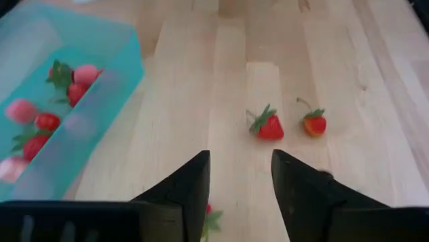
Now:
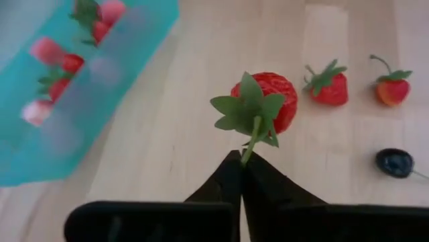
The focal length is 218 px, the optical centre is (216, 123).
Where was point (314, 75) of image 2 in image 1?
[255, 117]
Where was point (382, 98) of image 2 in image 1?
[309, 131]
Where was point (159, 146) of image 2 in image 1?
[129, 189]
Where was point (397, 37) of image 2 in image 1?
[315, 83]
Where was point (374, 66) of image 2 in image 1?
[300, 107]
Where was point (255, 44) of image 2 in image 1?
[209, 94]
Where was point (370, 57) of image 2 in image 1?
[296, 100]
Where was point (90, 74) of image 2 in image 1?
[65, 131]
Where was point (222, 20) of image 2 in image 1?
[181, 77]
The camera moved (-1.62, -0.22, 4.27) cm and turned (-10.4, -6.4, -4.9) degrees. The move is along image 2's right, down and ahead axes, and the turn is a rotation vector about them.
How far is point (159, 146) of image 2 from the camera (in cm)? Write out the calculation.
Same point in image 1: (129, 189)
Lens distortion: small
Corrected for the turn = (129, 189) rotated by (10.4, 6.4, 4.9) degrees = (155, 140)
Shift in y = 140 - 146 = -6 px, too small to triangulate
Depth by eye ≈ 21.7 cm
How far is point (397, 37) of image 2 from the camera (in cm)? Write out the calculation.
Same point in image 1: (315, 83)
Lens distortion: small
Corrected for the turn = (315, 83) rotated by (10.4, 6.4, 4.9) degrees = (357, 47)
Shift in x = 357 - 397 = -40 px
Pixels from centre = 357 - 216 = 141 px
Depth = (focal length * move right - pixels from centre * move ahead) / shift = (218 * (-1.62) - 141 * 4.27) / (-40) = (-353.16 - 602.07) / (-40) = -955.23 / (-40) = 23.9 cm
